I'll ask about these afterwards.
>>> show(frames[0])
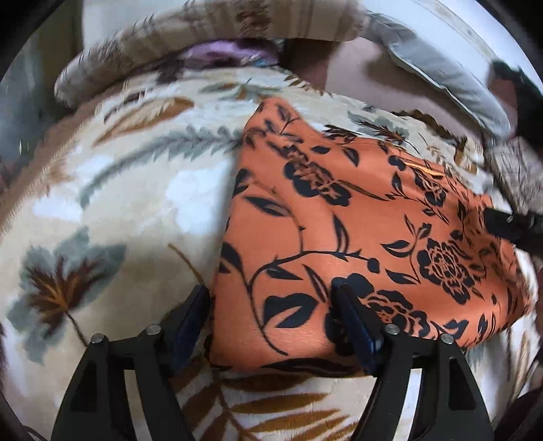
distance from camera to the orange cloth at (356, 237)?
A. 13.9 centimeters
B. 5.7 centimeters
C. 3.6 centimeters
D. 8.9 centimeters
A. 13.9 centimeters
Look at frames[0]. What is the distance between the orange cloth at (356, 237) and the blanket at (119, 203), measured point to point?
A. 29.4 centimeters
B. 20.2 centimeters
B. 20.2 centimeters
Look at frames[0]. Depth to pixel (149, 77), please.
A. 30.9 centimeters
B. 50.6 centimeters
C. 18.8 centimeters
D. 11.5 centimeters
A. 30.9 centimeters
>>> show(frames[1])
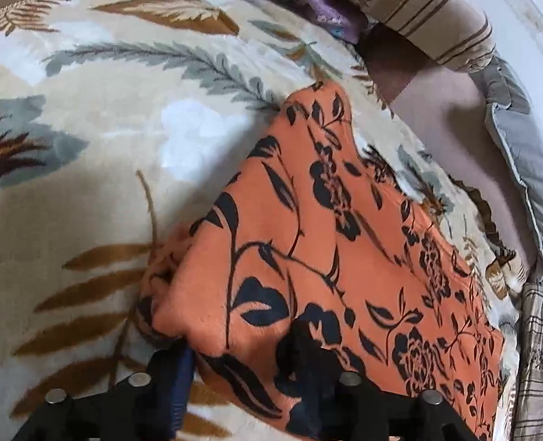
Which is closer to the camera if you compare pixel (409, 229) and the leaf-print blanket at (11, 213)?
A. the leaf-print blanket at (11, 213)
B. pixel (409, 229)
A. the leaf-print blanket at (11, 213)
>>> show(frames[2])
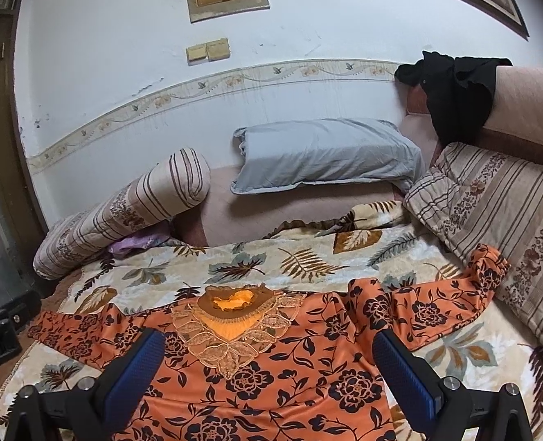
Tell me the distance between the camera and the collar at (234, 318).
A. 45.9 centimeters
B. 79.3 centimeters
A. 45.9 centimeters
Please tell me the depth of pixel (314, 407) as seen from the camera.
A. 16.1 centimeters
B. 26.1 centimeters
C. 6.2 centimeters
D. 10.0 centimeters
B. 26.1 centimeters
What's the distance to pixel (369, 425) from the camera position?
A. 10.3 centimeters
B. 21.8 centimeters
B. 21.8 centimeters
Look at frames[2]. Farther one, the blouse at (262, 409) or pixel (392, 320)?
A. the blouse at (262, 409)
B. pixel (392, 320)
B. pixel (392, 320)
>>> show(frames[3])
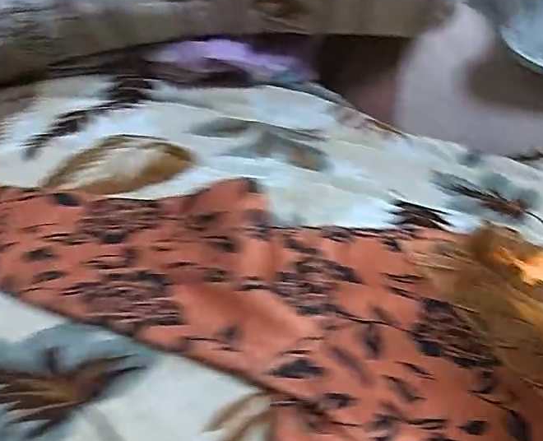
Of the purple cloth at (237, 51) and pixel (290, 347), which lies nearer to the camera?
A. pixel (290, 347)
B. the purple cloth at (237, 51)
A. pixel (290, 347)
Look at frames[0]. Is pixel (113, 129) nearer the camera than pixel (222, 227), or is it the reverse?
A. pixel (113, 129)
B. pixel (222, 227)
B. pixel (222, 227)
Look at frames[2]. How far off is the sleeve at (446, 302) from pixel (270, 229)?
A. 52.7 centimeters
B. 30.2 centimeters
A. 52.7 centimeters
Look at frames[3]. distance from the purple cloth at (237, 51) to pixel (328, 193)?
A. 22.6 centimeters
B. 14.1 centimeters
A. 22.6 centimeters
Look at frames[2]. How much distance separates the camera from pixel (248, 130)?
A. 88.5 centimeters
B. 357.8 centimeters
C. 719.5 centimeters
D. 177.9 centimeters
A. 88.5 centimeters
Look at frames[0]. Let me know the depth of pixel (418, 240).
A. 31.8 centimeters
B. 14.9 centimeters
B. 14.9 centimeters
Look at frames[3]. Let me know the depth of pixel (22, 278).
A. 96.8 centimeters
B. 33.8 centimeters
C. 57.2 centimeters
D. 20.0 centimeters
B. 33.8 centimeters
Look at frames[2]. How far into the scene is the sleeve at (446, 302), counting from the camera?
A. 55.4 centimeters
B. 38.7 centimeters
B. 38.7 centimeters
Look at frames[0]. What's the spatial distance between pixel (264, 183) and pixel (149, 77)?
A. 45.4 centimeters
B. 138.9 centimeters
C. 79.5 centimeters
A. 45.4 centimeters
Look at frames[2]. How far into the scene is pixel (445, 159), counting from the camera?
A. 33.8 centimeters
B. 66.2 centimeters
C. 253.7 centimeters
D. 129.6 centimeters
B. 66.2 centimeters
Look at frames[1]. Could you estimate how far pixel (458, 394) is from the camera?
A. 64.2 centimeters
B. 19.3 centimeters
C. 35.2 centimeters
B. 19.3 centimeters
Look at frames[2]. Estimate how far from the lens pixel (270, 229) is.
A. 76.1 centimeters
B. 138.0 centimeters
A. 76.1 centimeters
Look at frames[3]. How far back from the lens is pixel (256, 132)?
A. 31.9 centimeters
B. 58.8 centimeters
B. 58.8 centimeters
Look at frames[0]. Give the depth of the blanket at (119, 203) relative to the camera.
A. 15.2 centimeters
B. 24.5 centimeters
A. 15.2 centimeters
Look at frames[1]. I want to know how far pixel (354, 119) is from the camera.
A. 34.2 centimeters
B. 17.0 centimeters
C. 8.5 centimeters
A. 34.2 centimeters
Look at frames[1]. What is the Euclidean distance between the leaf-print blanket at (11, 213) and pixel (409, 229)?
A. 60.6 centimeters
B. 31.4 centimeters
B. 31.4 centimeters
